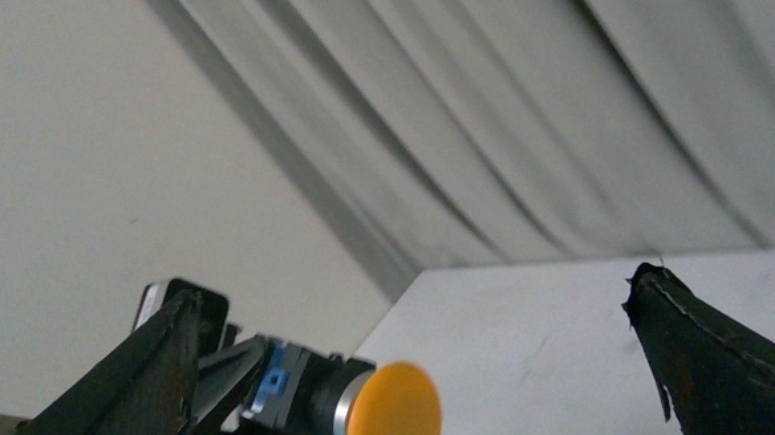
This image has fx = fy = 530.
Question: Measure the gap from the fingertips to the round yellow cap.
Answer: 8.8 cm.

